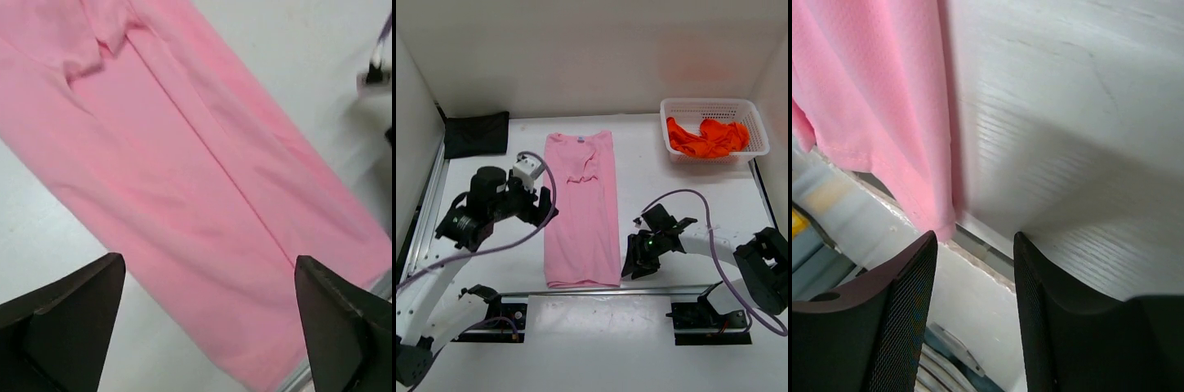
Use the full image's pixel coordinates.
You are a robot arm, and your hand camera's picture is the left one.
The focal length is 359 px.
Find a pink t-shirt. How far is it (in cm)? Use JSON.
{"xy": [209, 173], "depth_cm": 37.7}
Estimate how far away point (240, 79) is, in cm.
39.6
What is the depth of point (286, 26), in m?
0.419
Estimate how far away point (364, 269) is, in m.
0.395
